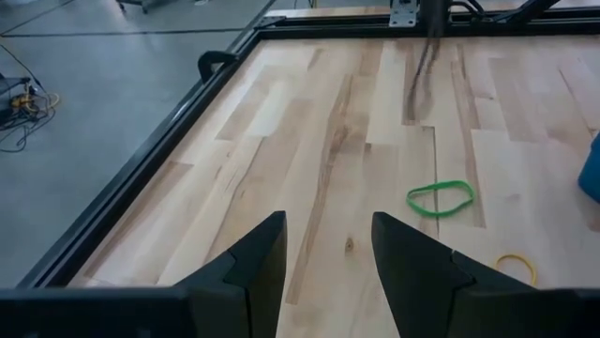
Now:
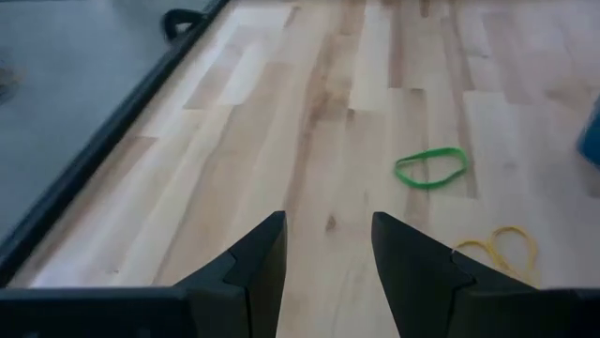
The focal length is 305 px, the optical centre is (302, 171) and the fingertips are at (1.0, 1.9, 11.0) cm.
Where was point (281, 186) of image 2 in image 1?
[305, 212]
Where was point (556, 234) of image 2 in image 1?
[556, 262]
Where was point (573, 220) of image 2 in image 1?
[573, 250]
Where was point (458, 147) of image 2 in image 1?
[466, 180]
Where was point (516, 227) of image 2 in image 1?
[518, 255]
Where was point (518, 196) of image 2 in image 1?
[522, 227]
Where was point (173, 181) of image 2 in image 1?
[207, 204]
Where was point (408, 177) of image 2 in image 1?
[420, 206]
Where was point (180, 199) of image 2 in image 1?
[213, 220]
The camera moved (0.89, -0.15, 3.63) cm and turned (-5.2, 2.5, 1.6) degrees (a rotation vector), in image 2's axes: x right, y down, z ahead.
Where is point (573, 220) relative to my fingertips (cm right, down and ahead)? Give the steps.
Match in image 1: (573, 250)
Lens distortion: small
With the camera's turn undone = (573, 250) rotated by (5.2, -2.5, -1.6) degrees = (547, 212)
Parallax in x = 547 - 573 = -26 px
Pixels from centre = 547 - 302 = 245 px
Depth = (focal length * move right - pixels from centre * move ahead) / parallax = (305 * 0.89 - 245 * 3.63) / (-26) = (271.45 - 889.35) / (-26) = -617.9 / (-26) = 23.8 cm
Right of the camera ~ 21.5 cm
Down from the camera ~ 3.8 cm
Offset = (right, down, depth) - fingertips = (21.5, 3.8, 23.8) - (1.0, 1.9, 11.0) = (20.5, 1.9, 12.8) cm
Is that point where the fingertips would close? no
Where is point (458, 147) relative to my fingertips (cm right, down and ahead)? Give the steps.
Match in image 1: (466, 180)
Lens distortion: small
With the camera's turn undone = (466, 180) rotated by (5.2, -2.5, -1.6) degrees = (449, 148)
Parallax in x = 449 - 458 = -9 px, too small to triangulate
Depth ~ 30.8 cm
Right of the camera = (x - centre x) * depth / focal length = (458 - 302) * 30.8 / 305 = 15.8 cm
Down from the camera = (y - centre y) * depth / focal length = (147 - 171) * 30.8 / 305 = -2.4 cm
Offset = (right, down, depth) - fingertips = (15.8, -2.4, 30.8) - (1.0, 1.9, 11.0) = (14.8, -4.3, 19.8) cm
Is that point where the fingertips would close? no
